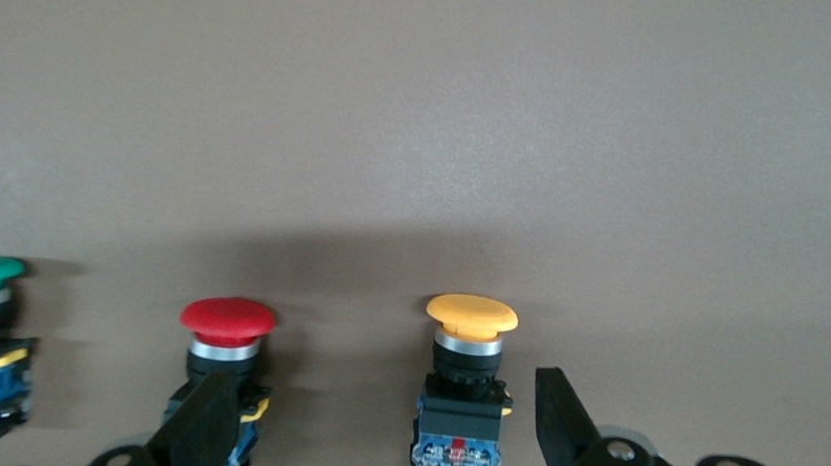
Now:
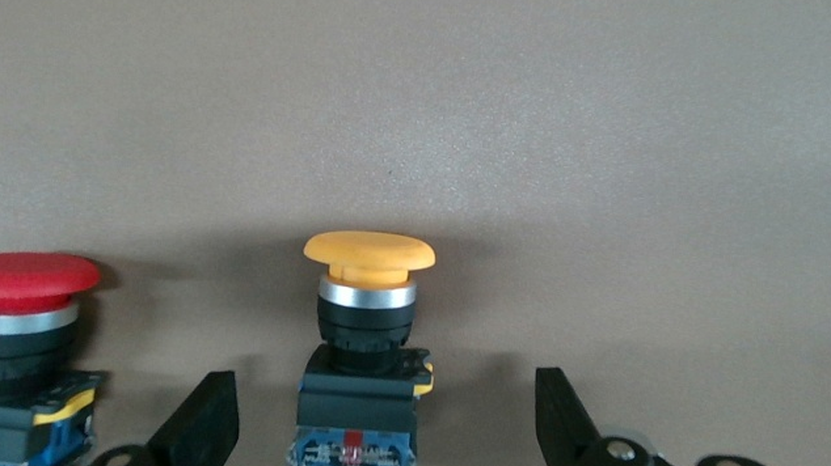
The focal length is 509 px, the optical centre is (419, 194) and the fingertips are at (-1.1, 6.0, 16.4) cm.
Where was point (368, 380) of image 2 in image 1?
[470, 403]
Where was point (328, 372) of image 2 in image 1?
[441, 396]
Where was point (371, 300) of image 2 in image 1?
[474, 349]
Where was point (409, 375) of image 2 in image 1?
[497, 400]
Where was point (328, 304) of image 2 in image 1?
[442, 348]
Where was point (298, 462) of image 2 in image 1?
[420, 458]
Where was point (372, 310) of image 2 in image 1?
[474, 356]
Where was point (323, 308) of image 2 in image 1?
[437, 350]
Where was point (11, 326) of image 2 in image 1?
[224, 355]
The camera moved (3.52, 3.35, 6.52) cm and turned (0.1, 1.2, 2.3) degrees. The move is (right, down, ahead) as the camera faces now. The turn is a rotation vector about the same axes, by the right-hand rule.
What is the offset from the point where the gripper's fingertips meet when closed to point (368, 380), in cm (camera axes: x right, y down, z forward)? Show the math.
Match in image 1: (470, 403)
Lens distortion: small
Corrected for the turn = (470, 403) rotated by (-0.1, -1.2, -2.3) degrees = (468, 402)
Disparity in x = 468 - 368 = 100 px
Pixels from centre = 468 - 419 = 49 px
Depth = (focal length × move right - pixels from centre × move ahead) / disparity = (509 × 3.52 - 49 × 6.52) / 100 = (1791.68 - 319.48) / 100 = 1472.2 / 100 = 14.7 cm
Right of the camera = (x - centre x) × depth / focal length = (368 - 419) × 14.7 / 509 = -1.5 cm
Down from the camera = (y - centre y) × depth / focal length = (380 - 194) × 14.7 / 509 = 5.4 cm
Offset = (right, down, depth) - fingertips = (-1.5, 5.4, 14.7) - (-1.1, 6.0, 16.4) = (-0.4, -0.6, -1.7) cm
Between the fingers? yes
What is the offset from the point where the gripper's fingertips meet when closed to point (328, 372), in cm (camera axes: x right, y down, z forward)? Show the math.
Match in image 1: (441, 396)
Lens distortion: small
Corrected for the turn = (441, 396) rotated by (-0.1, -1.2, -2.3) degrees = (438, 396)
Disparity in x = 438 - 328 = 110 px
Pixels from centre = 438 - 419 = 19 px
Depth = (focal length × move right - pixels from centre × move ahead) / disparity = (509 × 3.52 - 19 × 6.52) / 110 = (1791.68 - 123.88) / 110 = 1667.8 / 110 = 15.2 cm
Right of the camera = (x - centre x) × depth / focal length = (328 - 419) × 15.2 / 509 = -2.7 cm
Down from the camera = (y - centre y) × depth / focal length = (372 - 194) × 15.2 / 509 = 5.3 cm
Offset = (right, down, depth) - fingertips = (-2.7, 5.3, 15.2) - (-1.1, 6.0, 16.4) = (-1.6, -0.7, -1.2) cm
Between the fingers? yes
